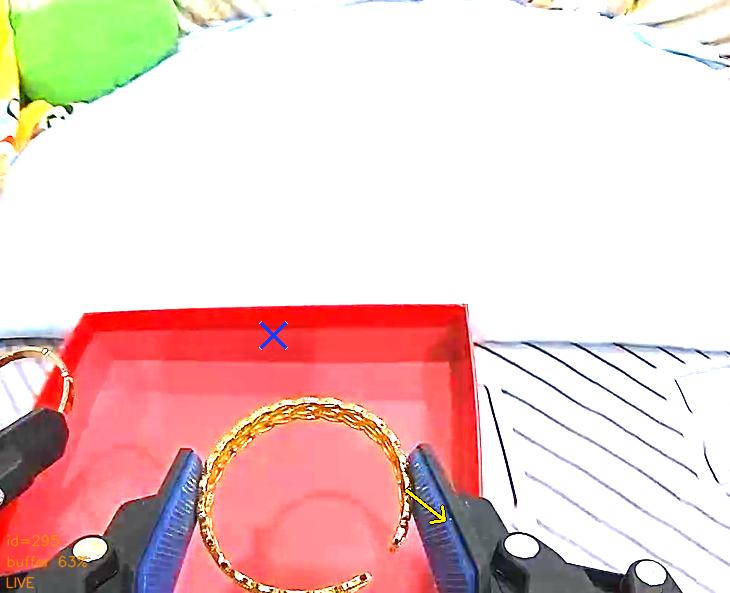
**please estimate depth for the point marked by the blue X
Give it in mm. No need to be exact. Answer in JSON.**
{"estimate_mm": 262}

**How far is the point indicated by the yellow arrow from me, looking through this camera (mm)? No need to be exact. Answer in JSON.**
{"estimate_mm": 82}

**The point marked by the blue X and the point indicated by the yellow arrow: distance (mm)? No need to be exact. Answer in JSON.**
{"estimate_mm": 194}

